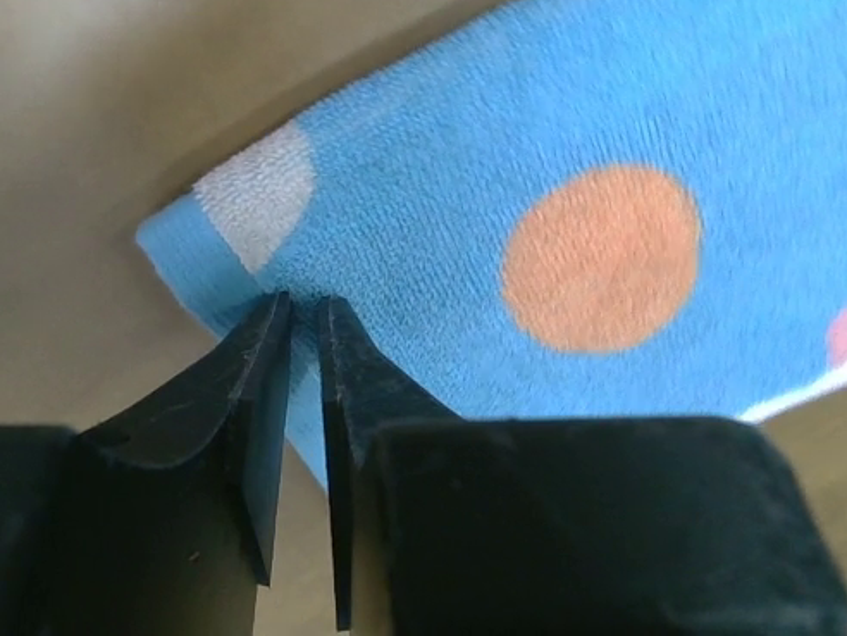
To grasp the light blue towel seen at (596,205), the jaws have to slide right.
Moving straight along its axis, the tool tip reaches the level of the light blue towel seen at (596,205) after 0.7 inches.
